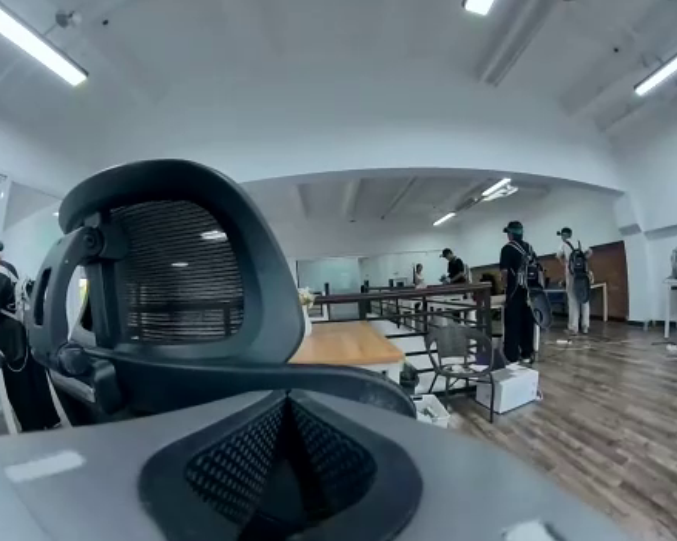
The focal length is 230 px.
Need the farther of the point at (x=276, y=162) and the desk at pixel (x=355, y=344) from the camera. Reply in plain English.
Checking the point at (x=276, y=162) against the desk at pixel (x=355, y=344), the farther from the camera turns out to be the point at (x=276, y=162).
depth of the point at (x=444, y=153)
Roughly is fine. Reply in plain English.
The point at (x=444, y=153) sits 215 centimeters from the camera.
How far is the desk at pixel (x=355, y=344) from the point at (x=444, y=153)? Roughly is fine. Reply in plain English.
In the real scene, the desk at pixel (x=355, y=344) and the point at (x=444, y=153) are separated by 204 centimeters, point to point.
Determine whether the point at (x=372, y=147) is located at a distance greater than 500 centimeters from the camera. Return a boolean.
False
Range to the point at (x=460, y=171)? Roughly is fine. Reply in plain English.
In camera coordinates, the point at (x=460, y=171) has a depth of 222 centimeters.
